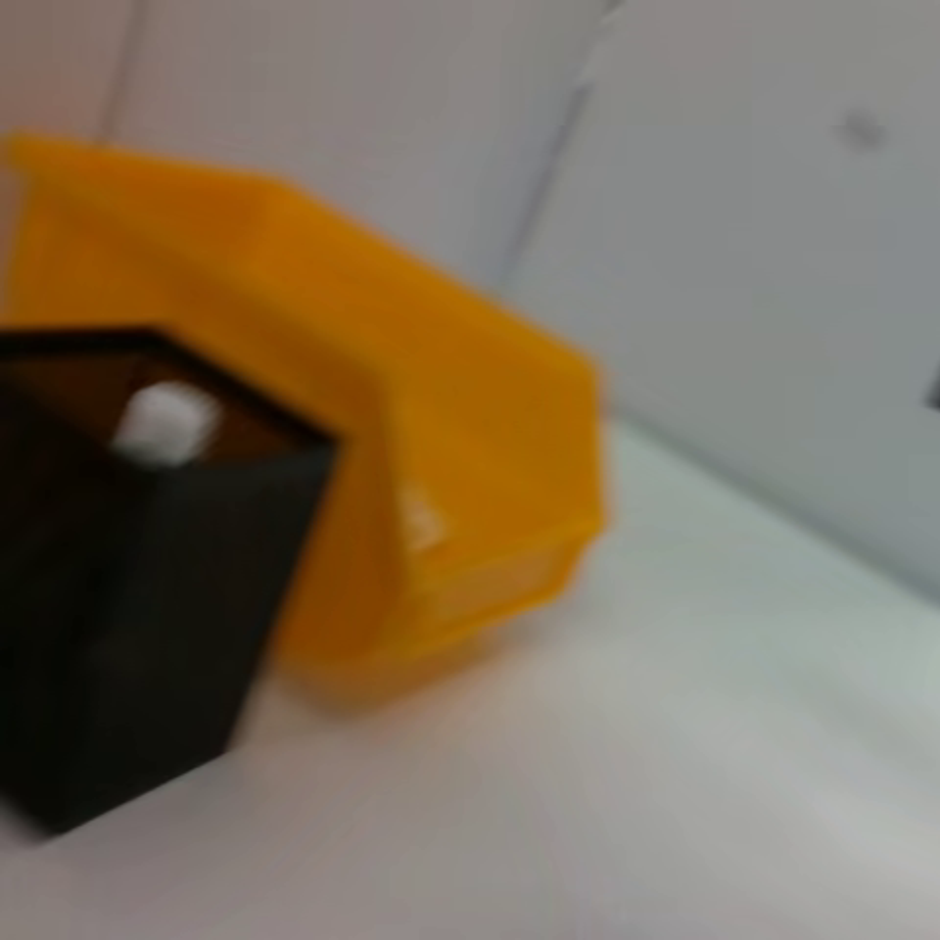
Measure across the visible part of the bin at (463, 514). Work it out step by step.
Physical span ≈ 23.3 cm
Edges: (152, 159), (514, 612)
Apparent span = √((514 - 152)² + (612 - 159)²) = 580 px
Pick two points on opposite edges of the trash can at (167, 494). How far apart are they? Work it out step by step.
Physical span ≈ 12.6 cm
Edges: (167, 339), (167, 780)
Apparent span = 780 - 339 = 441 px
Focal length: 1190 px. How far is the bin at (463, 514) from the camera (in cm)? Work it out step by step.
Depth = focal length · physical span / apparent span = 1190 · 23.3 / 580 = 47.8 cm
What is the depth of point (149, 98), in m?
0.540
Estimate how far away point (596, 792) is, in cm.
42.9
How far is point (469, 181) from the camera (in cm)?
80.3
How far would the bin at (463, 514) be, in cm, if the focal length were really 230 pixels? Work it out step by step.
Depth = focal length · physical span / apparent span = 230 · 23.3 / 580 = 9.2 cm
